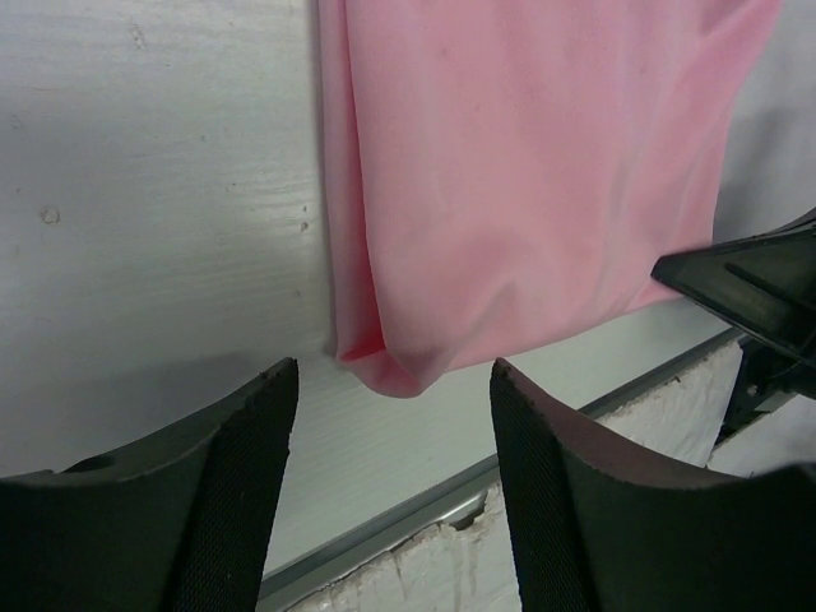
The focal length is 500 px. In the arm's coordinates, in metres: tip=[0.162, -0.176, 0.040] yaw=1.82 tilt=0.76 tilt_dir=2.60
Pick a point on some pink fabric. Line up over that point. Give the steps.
Pink fabric: at (525, 149)
Spot straight below the gripper: (340, 354)
Offset right in the picture ~ 0.078 m
Offset up in the picture ~ 0.068 m
Picture right, in the arm's axes = (cos(yaw), sin(yaw)) = (cos(1.82), sin(1.82)) = (-0.247, 0.969)
Picture up, in the arm's axes = (-sin(yaw), cos(yaw)) = (-0.969, -0.247)
Move = offset right * picture right + offset up * picture up = 0.078 * (-0.247, 0.969) + 0.068 * (-0.969, -0.247) = (-0.085, 0.059) m
New position = tip + move = (0.162, -0.176) + (-0.085, 0.059) = (0.077, -0.117) m
Length of the move = sqrt((-0.085)**2 + 0.059**2) = 0.103 m
Lined up already (within 0.02 m)? 0.103 >= 0.02, so no
